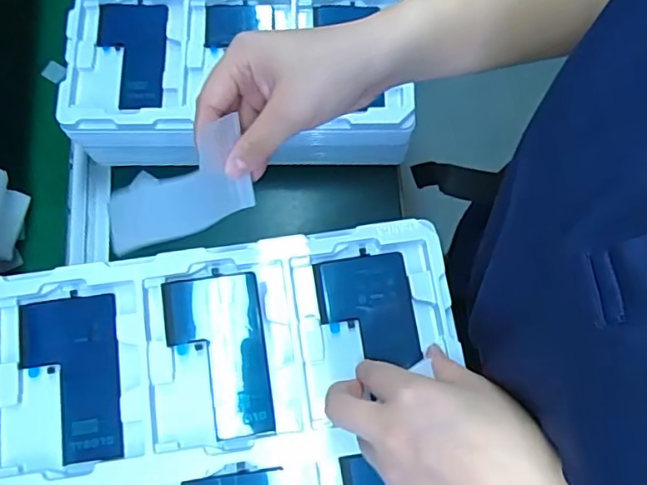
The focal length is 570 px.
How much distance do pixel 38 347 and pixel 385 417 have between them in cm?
24.1

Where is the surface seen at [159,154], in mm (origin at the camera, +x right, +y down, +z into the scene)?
(-164, -88, 566)

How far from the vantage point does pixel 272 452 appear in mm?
365

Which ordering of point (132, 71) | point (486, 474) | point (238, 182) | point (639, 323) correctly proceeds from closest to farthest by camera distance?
point (639, 323) < point (486, 474) < point (238, 182) < point (132, 71)

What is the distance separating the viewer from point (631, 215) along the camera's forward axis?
7.24 inches

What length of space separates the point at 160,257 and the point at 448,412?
220mm

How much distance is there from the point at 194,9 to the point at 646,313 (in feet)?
1.606

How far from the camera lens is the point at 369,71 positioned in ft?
1.066

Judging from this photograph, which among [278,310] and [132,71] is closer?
[278,310]

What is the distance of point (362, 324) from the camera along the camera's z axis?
1.286 ft

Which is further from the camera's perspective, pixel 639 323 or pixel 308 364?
pixel 308 364

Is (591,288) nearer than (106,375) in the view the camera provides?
Yes

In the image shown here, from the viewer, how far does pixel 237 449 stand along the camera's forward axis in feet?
1.201

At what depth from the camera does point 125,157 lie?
1.876 feet

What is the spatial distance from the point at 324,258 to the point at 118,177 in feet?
1.007

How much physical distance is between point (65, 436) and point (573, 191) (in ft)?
1.113

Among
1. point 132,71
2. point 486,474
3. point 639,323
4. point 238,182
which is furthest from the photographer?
point 132,71

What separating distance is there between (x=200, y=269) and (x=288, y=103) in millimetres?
140

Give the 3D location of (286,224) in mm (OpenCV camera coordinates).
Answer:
(-38, -18, 584)

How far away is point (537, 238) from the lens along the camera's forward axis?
0.761 ft

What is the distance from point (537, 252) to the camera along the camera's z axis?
23.3cm

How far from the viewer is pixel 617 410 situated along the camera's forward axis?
193 mm

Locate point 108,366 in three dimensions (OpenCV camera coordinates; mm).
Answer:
(-145, 83, 381)
